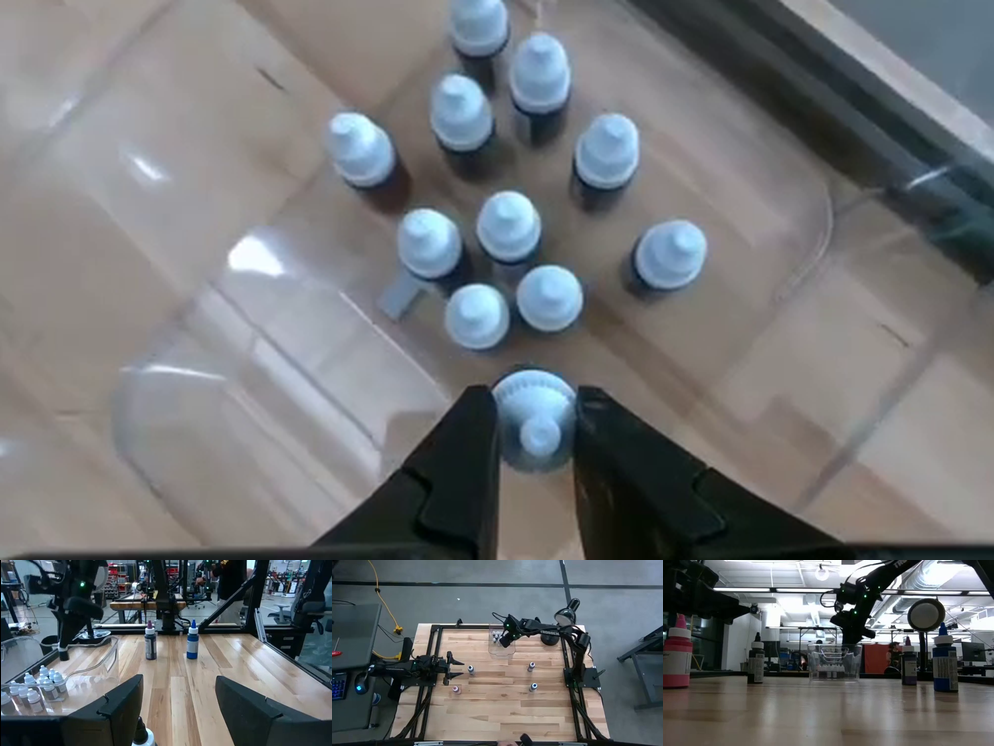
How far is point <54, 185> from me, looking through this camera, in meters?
I'd estimate 0.228 m.
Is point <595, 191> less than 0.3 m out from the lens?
Yep.
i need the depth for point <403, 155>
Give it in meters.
Around 0.223 m.
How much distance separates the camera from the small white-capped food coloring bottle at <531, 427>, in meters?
About 0.112 m.
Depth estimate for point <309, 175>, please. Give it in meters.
Looks like 0.224 m.
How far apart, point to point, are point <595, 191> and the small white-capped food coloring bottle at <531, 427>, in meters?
Straight line: 0.122 m.
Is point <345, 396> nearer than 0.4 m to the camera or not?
Yep.
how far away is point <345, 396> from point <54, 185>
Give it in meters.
Looks like 0.134 m.
